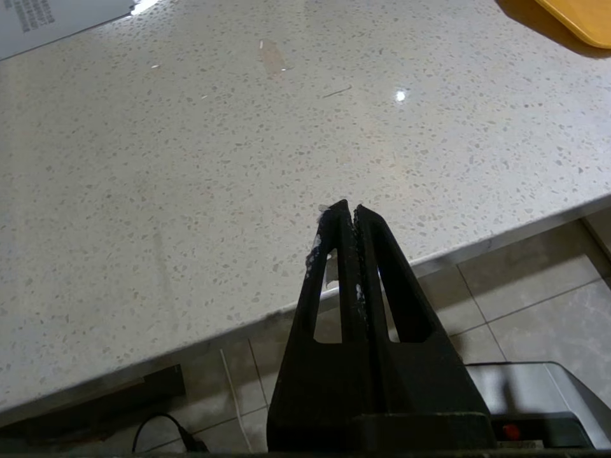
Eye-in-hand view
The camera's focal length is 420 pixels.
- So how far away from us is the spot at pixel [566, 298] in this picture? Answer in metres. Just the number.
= 1.114
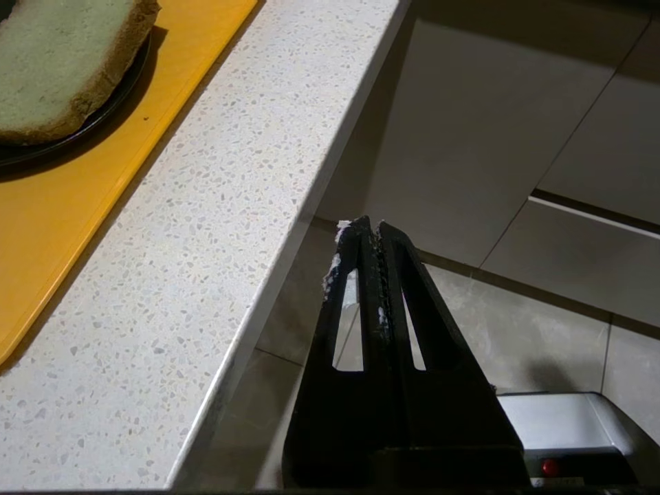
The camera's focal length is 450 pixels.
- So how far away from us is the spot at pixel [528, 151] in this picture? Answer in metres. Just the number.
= 0.681
